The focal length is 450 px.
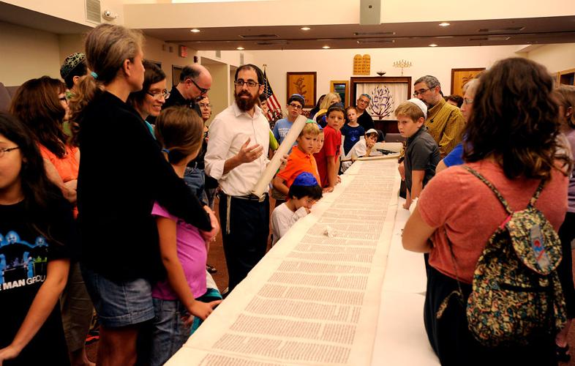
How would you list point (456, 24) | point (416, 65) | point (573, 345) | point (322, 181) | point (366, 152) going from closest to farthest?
point (573, 345) → point (322, 181) → point (366, 152) → point (456, 24) → point (416, 65)

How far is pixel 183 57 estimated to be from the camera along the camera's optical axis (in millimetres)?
9148

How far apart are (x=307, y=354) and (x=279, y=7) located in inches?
258

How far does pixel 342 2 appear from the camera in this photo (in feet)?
22.1

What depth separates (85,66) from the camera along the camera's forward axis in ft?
8.38

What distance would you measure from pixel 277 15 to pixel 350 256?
19.3 ft

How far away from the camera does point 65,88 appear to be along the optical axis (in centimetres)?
205

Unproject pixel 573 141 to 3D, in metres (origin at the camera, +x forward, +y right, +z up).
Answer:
(2.21, 1.40, 0.20)

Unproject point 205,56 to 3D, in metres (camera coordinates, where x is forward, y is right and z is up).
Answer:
(10.44, -1.89, 2.92)

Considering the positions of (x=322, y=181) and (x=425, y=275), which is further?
(x=322, y=181)

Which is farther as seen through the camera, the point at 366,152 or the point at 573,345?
the point at 366,152

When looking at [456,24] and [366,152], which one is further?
[456,24]

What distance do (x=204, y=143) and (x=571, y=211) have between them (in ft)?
7.89

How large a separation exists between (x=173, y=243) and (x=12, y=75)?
5664 millimetres

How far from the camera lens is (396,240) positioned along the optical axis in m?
2.03

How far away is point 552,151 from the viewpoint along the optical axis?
1018mm

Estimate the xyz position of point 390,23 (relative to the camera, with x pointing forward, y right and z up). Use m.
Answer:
(6.61, 1.51, 2.35)

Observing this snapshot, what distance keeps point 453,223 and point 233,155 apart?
5.33ft

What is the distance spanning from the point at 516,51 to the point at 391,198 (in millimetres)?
10690

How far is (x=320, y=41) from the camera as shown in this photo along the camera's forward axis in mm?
8523

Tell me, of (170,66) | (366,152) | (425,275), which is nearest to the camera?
(425,275)

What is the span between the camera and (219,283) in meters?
3.43

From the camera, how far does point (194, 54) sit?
9.62m
